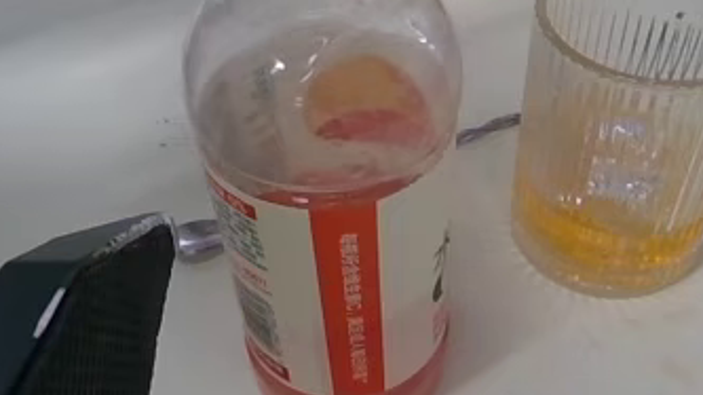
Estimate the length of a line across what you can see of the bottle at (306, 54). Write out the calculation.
Real size ≈ 5.7 cm
Edges: (184, 61), (456, 47)
Apparent size = sqrt((456 - 184)^2 + (61 - 47)^2) = 272 px
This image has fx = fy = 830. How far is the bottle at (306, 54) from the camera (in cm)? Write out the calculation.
Distance from the camera = focal length * real size / apparent size = 830 * 5.7 / 272 = 17.4 cm
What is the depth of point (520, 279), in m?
0.283
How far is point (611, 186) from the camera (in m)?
0.242
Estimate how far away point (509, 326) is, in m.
0.270
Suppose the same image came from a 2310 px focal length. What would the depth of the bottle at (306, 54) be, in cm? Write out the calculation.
Distance from the camera = focal length * real size / apparent size = 2310 * 5.7 / 272 = 48.4 cm
